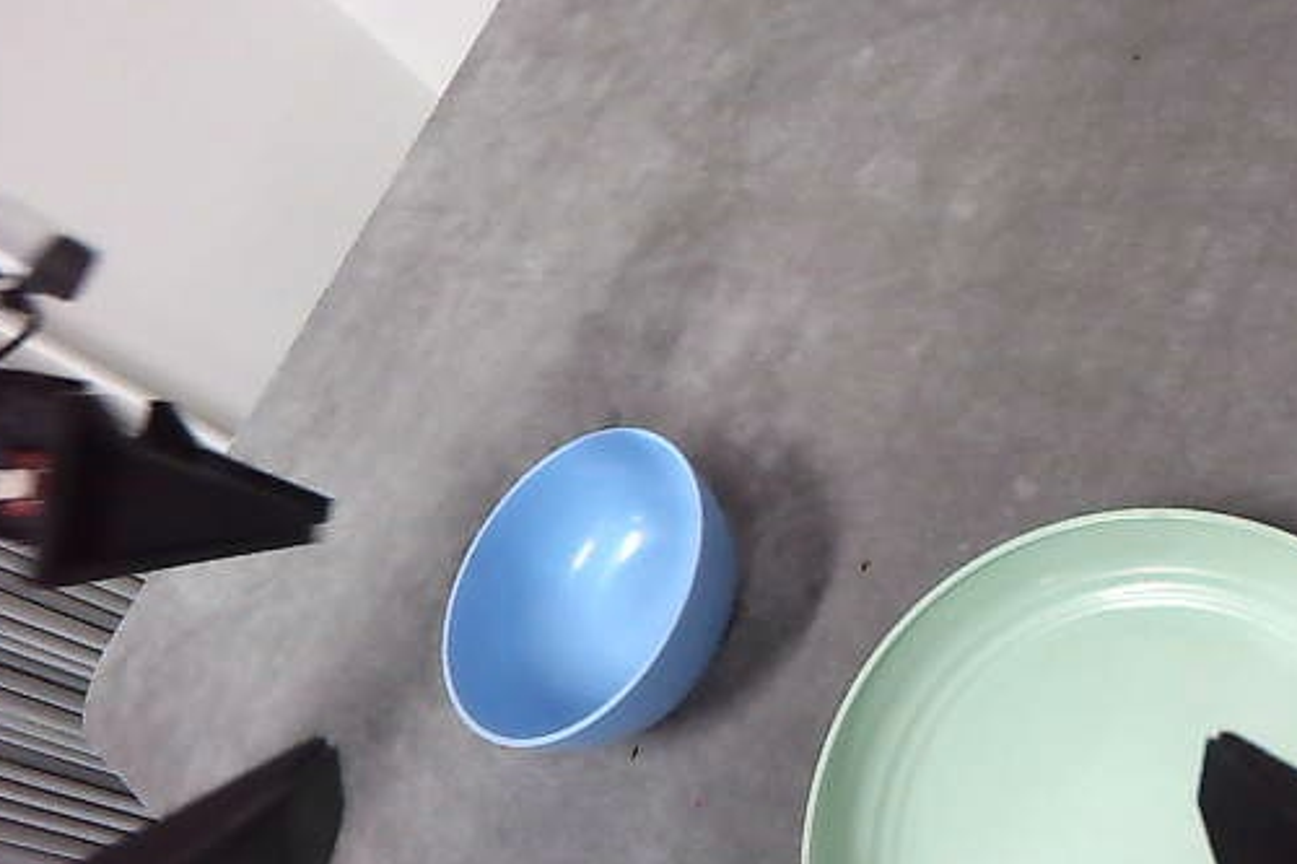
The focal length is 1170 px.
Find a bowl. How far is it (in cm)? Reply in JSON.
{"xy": [584, 590], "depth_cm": 51.4}
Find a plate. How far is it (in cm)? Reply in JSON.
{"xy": [1160, 821], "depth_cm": 33.9}
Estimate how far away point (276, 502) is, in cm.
44.2
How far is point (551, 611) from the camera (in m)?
0.510
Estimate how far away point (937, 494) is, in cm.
43.9
